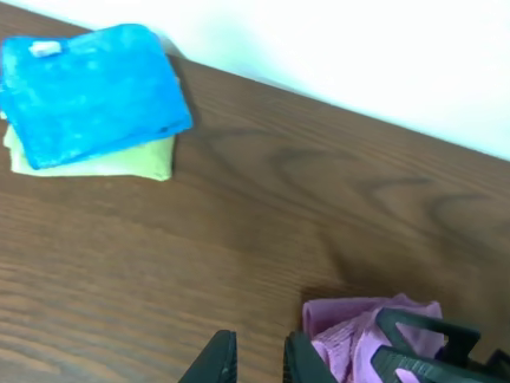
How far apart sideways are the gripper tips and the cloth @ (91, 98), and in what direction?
Left: 0.153 m.
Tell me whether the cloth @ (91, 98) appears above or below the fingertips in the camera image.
Above.
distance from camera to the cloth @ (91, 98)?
0.348 m.
